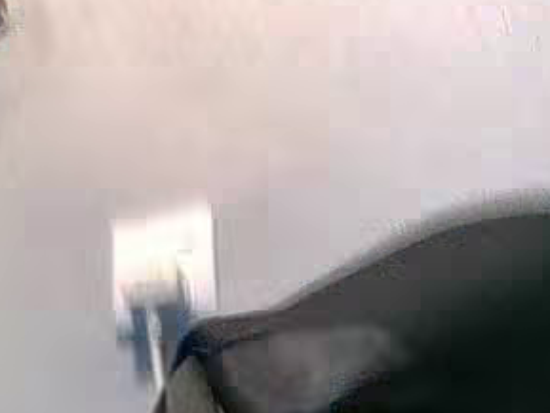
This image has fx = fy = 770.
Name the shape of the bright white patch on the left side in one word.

Rectangular

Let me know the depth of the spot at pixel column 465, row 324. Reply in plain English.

Somewhere near 9.8 cm.

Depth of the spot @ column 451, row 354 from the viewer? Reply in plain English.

9.5 cm, roughly.

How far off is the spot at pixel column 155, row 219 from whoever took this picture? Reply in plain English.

Somewhere near 45.5 cm.

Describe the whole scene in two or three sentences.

The photo is very blurry, with a pale pinkish-grey surface filling most of the view. A large dark curved shape takes up the lower right, and a bright white patch with something bluish below it is at the lower left. It is hard to tell exactly what these things are.

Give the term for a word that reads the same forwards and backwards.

A palindrome

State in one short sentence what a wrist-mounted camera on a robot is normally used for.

It lets the robot see what its gripper is reaching for.

